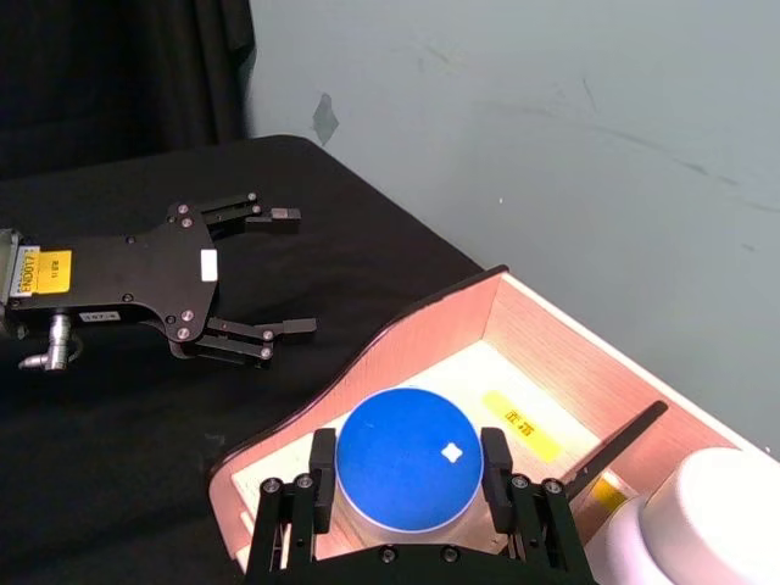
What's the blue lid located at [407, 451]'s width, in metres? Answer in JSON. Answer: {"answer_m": 0.046}
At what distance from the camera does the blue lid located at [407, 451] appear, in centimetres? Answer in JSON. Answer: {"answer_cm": 15.2}
